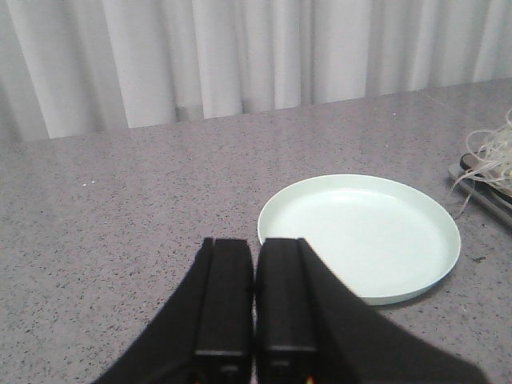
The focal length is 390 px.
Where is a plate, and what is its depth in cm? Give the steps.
Location: (382, 236)
Endpoints: (288, 186), (443, 275)
Size in pixels = √((443 − 288)² + (275 − 186)²) = 179 px
Real size ≈ 17.9 cm
Distance = focal length × real size ÷ size in pixels = 390 × 17.9 ÷ 179 = 39.0 cm
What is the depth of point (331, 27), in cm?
67.8
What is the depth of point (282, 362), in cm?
7.5
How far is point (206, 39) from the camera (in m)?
0.63
